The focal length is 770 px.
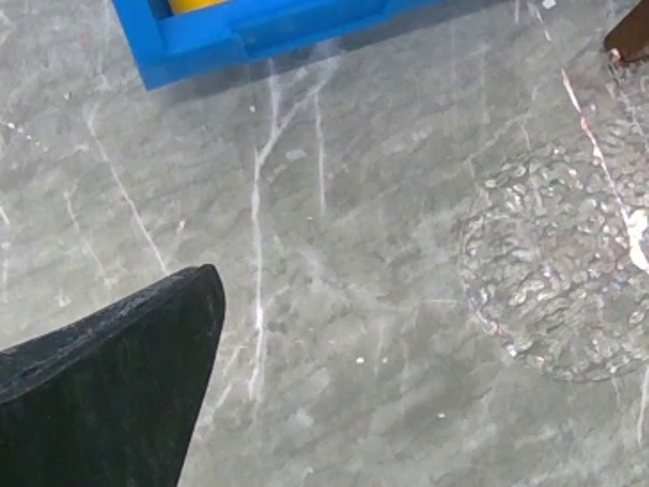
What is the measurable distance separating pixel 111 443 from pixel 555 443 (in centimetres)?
28.2

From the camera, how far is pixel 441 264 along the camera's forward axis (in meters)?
0.362

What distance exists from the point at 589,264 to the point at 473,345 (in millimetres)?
72

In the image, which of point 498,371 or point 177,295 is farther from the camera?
point 498,371

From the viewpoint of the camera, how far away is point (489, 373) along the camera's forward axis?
35.5cm

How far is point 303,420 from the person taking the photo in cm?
34.7

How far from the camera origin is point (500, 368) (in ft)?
1.167

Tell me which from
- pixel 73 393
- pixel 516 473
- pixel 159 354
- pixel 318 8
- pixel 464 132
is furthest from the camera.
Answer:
pixel 464 132

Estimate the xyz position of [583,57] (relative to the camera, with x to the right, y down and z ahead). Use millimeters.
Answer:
(136, -98, 385)

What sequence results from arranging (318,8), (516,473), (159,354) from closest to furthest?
(159,354) < (318,8) < (516,473)

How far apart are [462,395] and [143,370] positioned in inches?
9.92

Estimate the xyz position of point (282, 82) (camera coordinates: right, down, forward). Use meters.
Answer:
(-0.018, -0.076, 0.371)

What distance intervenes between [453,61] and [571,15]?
0.239 ft

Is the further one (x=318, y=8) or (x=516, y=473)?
(x=516, y=473)

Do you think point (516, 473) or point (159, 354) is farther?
point (516, 473)

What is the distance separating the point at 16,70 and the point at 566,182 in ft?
0.847

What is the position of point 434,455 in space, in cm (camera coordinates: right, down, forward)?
(5.0, 9.5, 34.7)

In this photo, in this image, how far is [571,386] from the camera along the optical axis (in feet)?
1.170

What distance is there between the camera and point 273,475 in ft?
1.123

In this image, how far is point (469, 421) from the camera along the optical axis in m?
0.351

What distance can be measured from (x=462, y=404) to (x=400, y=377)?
3.1 cm

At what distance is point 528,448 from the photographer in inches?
13.81

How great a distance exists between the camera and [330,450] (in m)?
0.345
